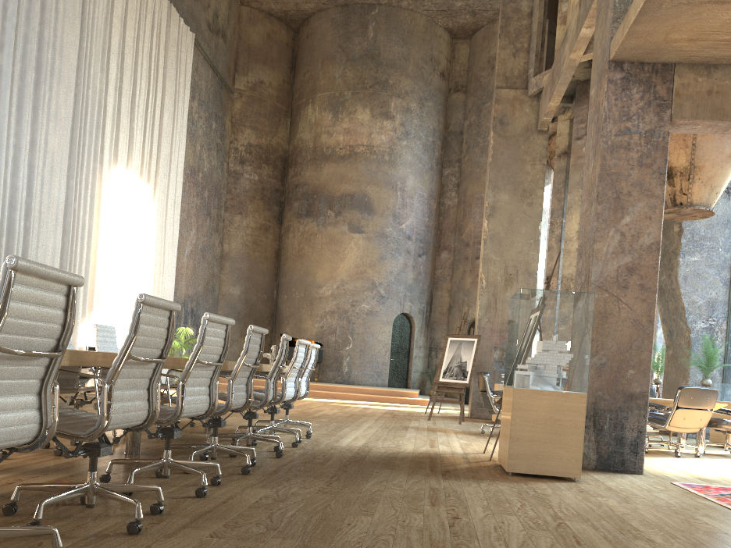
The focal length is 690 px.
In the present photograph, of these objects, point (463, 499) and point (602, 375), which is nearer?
point (463, 499)

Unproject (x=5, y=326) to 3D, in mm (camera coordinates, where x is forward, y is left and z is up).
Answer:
(2019, 1062, -155)

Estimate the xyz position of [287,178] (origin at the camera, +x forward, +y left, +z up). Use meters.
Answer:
(22.66, 2.52, 3.02)

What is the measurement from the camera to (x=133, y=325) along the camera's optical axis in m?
2.86

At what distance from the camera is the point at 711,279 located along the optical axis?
12682 millimetres

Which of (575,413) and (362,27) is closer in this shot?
(575,413)

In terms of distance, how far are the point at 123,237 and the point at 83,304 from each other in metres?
2.05

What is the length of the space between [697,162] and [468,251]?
1071cm

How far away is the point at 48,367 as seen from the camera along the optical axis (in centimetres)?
235

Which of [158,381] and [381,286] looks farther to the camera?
[381,286]

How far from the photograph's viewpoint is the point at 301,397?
25.0 ft

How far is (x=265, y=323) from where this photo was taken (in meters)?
21.8

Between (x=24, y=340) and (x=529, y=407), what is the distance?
13.9 feet

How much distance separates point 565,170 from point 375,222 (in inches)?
280

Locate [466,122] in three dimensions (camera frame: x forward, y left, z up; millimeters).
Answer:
(22528, -3180, 4713)

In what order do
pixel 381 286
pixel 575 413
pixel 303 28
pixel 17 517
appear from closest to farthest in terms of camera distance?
pixel 17 517
pixel 575 413
pixel 381 286
pixel 303 28

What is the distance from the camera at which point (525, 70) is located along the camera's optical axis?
1419 centimetres

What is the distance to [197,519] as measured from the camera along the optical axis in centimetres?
313

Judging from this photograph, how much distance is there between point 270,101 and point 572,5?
40.9 feet

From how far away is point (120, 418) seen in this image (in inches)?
116

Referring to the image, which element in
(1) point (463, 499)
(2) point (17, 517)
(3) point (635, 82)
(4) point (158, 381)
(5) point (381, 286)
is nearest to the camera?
(2) point (17, 517)

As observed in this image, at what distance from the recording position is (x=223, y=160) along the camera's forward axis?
21000 millimetres

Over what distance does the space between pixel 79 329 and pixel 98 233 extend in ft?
6.07
